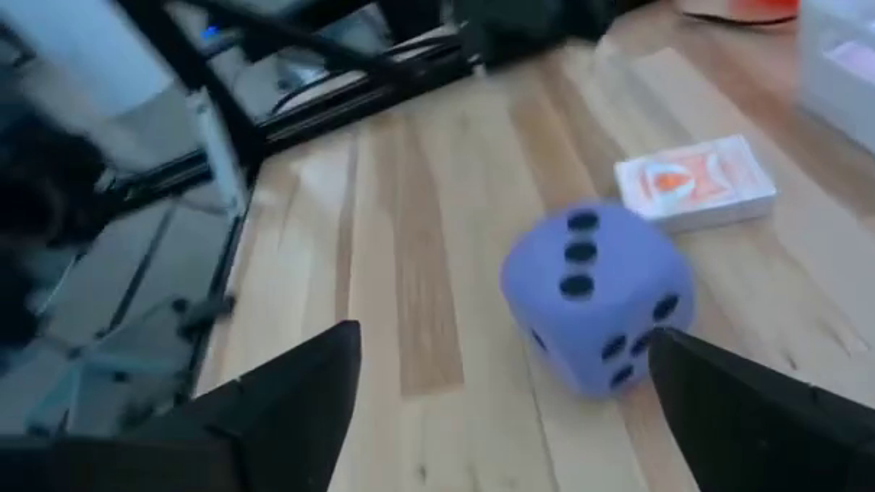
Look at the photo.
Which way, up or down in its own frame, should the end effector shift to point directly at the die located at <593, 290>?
down

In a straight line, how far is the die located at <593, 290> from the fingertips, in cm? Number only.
13.2

